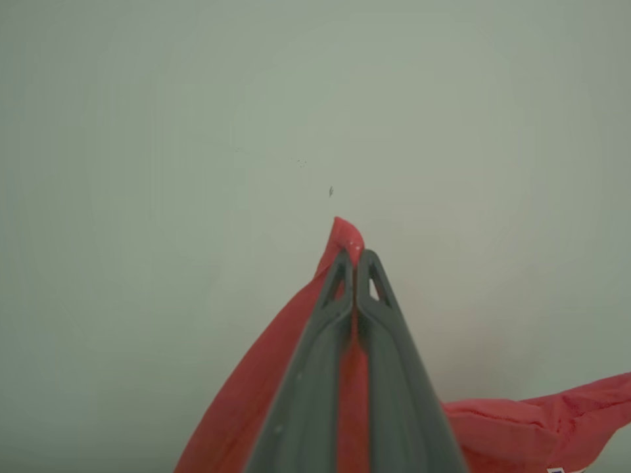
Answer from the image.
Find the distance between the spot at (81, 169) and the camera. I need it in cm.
about 28 cm
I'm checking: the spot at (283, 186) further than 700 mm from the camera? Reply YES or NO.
NO
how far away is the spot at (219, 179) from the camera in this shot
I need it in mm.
about 291 mm
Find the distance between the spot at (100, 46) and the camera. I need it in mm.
about 255 mm
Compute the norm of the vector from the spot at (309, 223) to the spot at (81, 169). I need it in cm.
about 19 cm
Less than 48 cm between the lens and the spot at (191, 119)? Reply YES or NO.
YES
